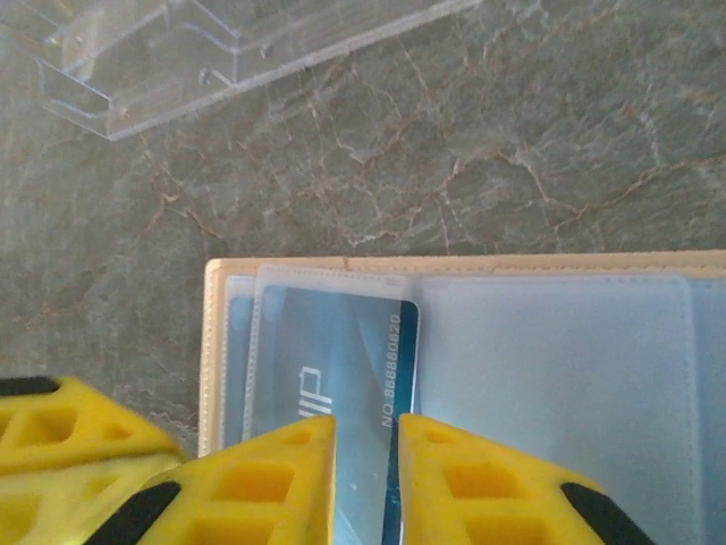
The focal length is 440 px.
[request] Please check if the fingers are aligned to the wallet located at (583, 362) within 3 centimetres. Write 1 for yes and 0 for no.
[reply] 0
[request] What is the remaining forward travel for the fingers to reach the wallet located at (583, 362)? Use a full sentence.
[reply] To be level with the wallet located at (583, 362), the gripper must still advance 0.7 centimetres.
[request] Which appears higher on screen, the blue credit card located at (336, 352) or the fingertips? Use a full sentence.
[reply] The blue credit card located at (336, 352) is higher in the shot.
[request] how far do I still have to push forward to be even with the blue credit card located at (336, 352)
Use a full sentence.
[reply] To be level with the blue credit card located at (336, 352), the gripper must still advance 3.5 centimetres.
